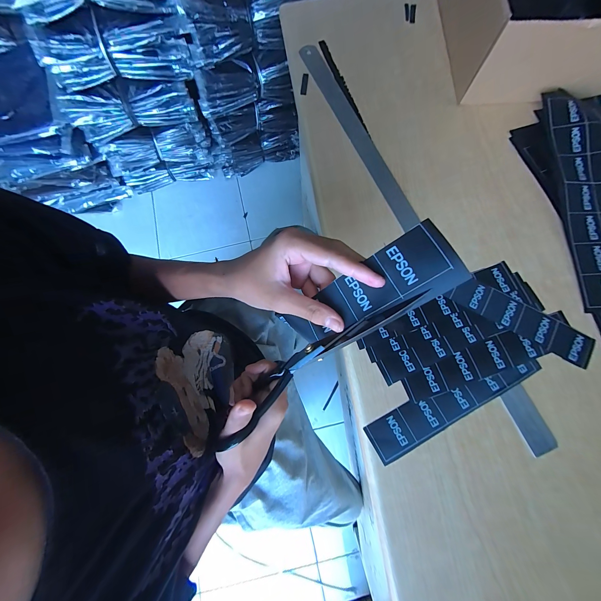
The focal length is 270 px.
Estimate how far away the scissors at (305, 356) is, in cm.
24.8
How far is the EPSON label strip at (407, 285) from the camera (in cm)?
22.0
